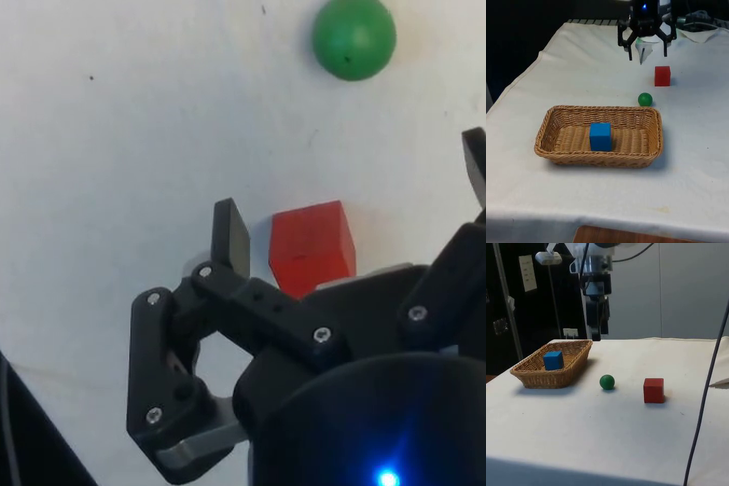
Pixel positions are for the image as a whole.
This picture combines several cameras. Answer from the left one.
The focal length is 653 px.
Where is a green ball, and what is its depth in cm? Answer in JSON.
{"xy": [353, 38], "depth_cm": 32.8}
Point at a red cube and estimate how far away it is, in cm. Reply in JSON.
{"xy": [312, 248], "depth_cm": 41.7}
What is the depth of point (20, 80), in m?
0.403
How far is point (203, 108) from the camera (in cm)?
40.6
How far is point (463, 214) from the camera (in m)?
0.447
